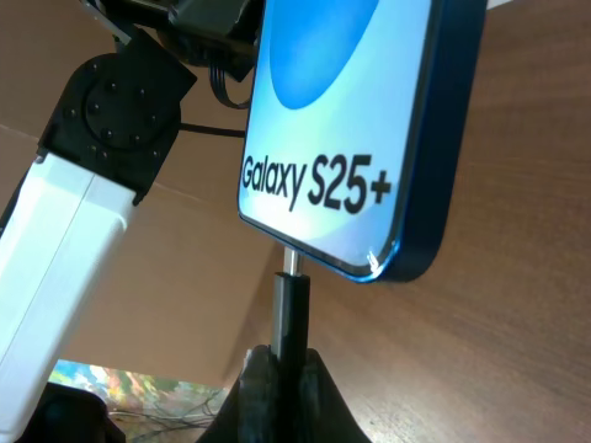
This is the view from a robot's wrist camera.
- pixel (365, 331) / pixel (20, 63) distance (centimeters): 77.9
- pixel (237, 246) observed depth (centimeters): 93.4
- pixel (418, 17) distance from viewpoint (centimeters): 5.8
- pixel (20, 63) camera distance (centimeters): 73.4
